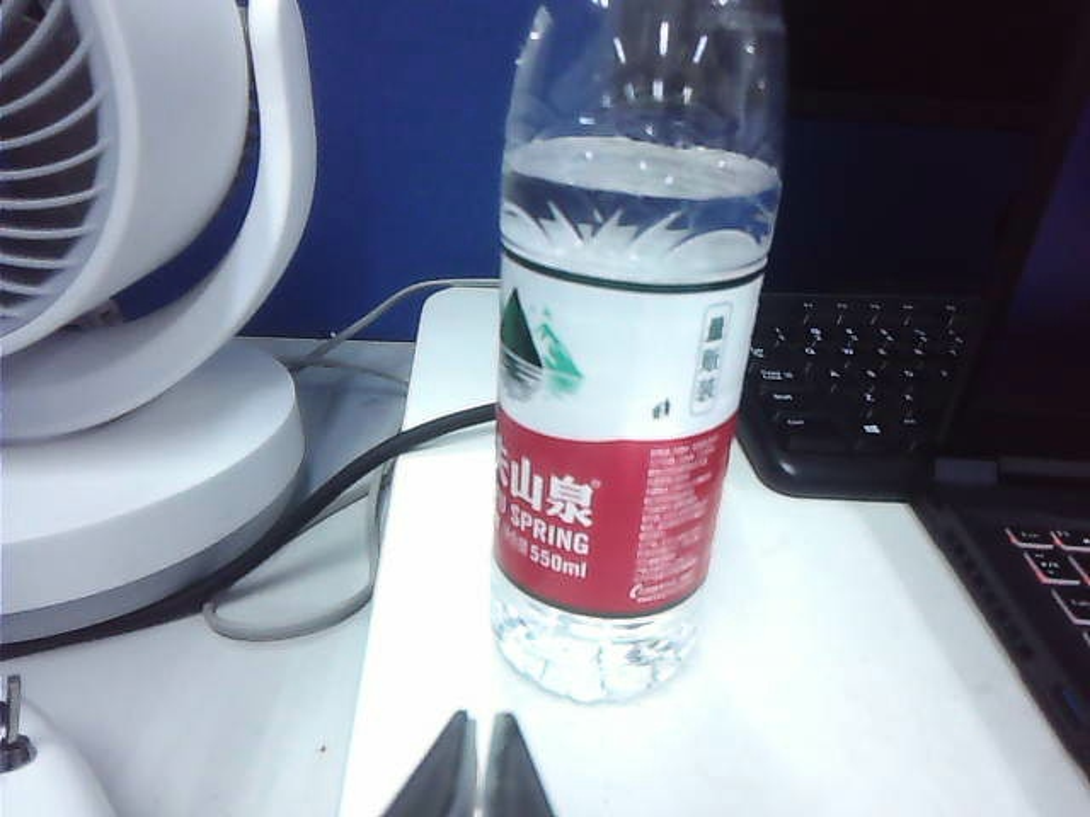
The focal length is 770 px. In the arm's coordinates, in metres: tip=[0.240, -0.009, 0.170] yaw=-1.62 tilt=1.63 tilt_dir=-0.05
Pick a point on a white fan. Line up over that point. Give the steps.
White fan: pixel (184, 154)
Where the gripper would land: below the picture
Offset right in the picture ≈ -0.120 m
Offset up in the picture ≈ 0.202 m
Picture right, in the arm's axes = (cos(yaw), sin(yaw)) = (cos(-1.62), sin(-1.62)) = (-0.049, -0.999)
Picture up, in the arm's axes = (-sin(yaw), cos(yaw)) = (0.999, -0.049)
Move = offset right * picture right + offset up * picture up = -0.120 * (-0.049, -0.999) + 0.202 * (0.999, -0.049) = (0.208, 0.110) m
Target = tip + move = (0.240, -0.009) + (0.208, 0.110) = (0.448, 0.101) m
Length of the move = sqrt(0.208^2 + 0.110^2) = 0.235 m
Lined up already (within 0.02 m)? 0.235 >= 0.02, so no
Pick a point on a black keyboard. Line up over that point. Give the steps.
Black keyboard: pixel (860, 382)
Where the gripper would land: below the picture
Offset right in the picture ≈ 0.150 m
Offset up in the picture ≈ 0.268 m
Picture right, in the arm's axes = (cos(yaw), sin(yaw)) = (cos(-1.62), sin(-1.62)) = (-0.049, -0.999)
Picture up, in the arm's axes = (-sin(yaw), cos(yaw)) = (0.999, -0.049)
Move = offset right * picture right + offset up * picture up = 0.150 * (-0.049, -0.999) + 0.268 * (0.999, -0.049) = (0.260, -0.163) m
Target = tip + move = (0.240, -0.009) + (0.260, -0.163) = (0.500, -0.172) m
Length of the move = sqrt(0.260^2 + (-0.163)^2) = 0.307 m
Lined up already (within 0.02 m)? 0.307 >= 0.02, so no
